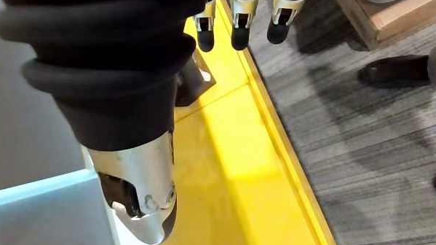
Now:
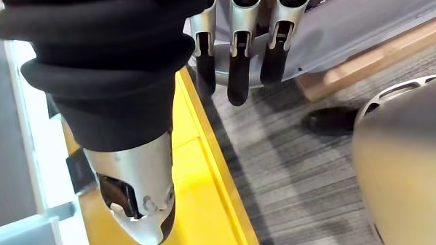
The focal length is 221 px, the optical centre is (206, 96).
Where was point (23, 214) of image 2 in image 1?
[70, 167]
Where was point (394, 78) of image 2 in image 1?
out of view
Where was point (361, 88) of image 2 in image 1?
[430, 34]
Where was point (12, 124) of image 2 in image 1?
hidden
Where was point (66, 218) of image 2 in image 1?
hidden
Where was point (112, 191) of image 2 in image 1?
on the gripper
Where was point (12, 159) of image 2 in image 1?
[60, 119]
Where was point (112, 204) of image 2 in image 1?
on the gripper
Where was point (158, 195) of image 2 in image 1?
on the gripper
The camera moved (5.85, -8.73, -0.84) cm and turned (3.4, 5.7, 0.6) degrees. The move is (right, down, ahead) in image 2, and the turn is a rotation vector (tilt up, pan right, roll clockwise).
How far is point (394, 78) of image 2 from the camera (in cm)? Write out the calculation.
In image 1: out of view, so can't triangulate
Estimated depth ≈ 50.1 cm
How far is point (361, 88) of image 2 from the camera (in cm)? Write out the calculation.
In image 1: (430, 34)
Lens distortion: small
Without the rotation = (430, 34) rotated by (-3.4, -5.7, -0.6) degrees = (386, 51)
Parallax in y = 51 - 88 = -37 px
Pixels from centre = 51 - 96 = -45 px
Depth = (focal length · move down - pixels from centre · move ahead) / parallax = (221 · (-8.73) - (-45) · (-0.84)) / (-37) = (-1929.33 - 37.8) / (-37) = -1967.13 / (-37) = 53.2 cm
